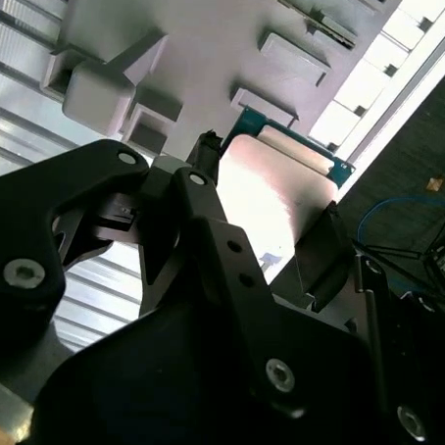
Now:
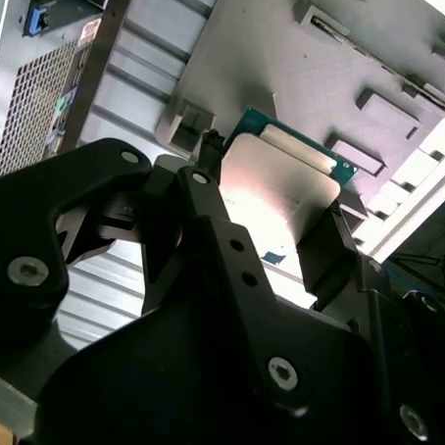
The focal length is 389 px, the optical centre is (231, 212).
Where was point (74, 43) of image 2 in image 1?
out of view
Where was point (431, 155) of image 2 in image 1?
[354, 111]
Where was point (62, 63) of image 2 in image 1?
out of view
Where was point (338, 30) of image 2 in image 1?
out of view
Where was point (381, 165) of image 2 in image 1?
[293, 118]
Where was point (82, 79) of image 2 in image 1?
out of view
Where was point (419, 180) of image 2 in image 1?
[341, 138]
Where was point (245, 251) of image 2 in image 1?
on the gripper
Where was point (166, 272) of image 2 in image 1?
on the gripper
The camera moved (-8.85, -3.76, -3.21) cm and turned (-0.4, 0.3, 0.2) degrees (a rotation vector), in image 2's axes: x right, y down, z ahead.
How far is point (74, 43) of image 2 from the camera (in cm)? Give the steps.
In image 1: out of view, so can't triangulate
Estimated depth ≈ 25.9 cm
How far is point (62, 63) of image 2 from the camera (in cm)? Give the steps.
In image 1: out of view, so can't triangulate
Estimated depth ≈ 25.2 cm
